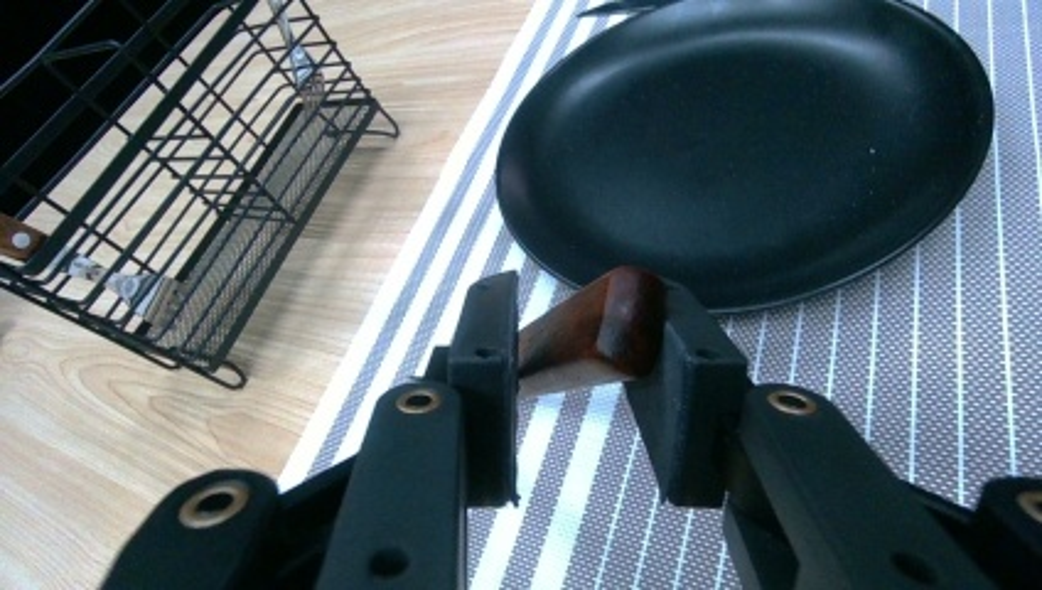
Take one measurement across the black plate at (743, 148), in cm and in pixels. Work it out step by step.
Real size: about 20.6 cm
Edges: (500, 156), (984, 156)
Size in the image = 984 - 500 = 484 px
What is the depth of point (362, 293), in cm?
31.2
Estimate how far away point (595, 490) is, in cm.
20.5
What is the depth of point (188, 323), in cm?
35.2
